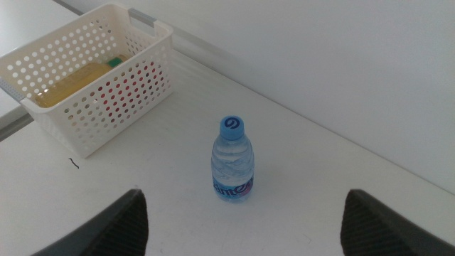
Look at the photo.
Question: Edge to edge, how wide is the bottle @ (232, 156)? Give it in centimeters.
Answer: 5.8 centimeters.

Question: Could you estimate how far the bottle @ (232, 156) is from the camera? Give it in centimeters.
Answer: 41.7 centimeters.

